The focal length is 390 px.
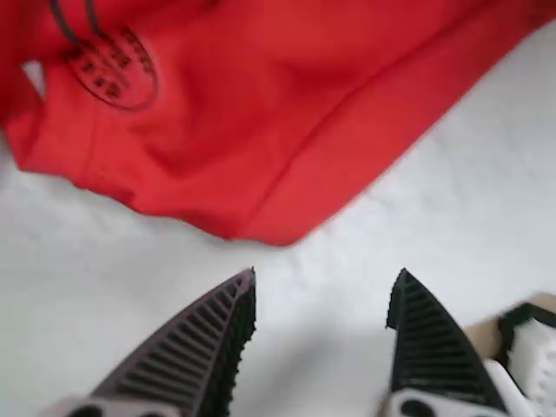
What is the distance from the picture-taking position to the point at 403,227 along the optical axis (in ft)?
0.519

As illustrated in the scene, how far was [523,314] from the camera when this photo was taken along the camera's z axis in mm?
179

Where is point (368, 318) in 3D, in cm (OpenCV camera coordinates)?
(4.0, 5.0, 17.7)

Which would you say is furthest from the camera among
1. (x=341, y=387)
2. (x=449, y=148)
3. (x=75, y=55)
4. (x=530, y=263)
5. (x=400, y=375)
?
(x=341, y=387)

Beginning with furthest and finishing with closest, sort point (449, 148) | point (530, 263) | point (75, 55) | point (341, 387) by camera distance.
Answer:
point (341, 387) > point (530, 263) > point (449, 148) > point (75, 55)

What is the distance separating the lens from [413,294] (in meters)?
0.106

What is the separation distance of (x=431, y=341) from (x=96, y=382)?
16.3 cm

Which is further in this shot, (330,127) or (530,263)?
(530,263)

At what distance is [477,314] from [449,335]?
0.339ft

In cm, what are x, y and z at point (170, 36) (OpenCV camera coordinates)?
(-3.4, -5.4, 12.4)

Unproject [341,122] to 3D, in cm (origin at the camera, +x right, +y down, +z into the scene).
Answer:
(2.2, -3.0, 13.7)

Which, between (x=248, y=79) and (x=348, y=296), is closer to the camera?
(x=248, y=79)

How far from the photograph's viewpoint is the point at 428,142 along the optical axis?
5.67 inches

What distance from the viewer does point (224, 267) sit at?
162mm

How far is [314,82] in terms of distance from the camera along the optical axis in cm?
13.3

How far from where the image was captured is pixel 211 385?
0.278ft

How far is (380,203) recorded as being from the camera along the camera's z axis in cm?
15.3

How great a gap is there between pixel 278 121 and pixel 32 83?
3.13 inches

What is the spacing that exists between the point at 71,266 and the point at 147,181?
5.6 centimetres

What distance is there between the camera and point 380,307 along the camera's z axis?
17.5cm

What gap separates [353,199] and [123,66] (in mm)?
92

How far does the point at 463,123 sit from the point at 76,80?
13.3 centimetres

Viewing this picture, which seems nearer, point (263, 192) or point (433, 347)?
point (433, 347)
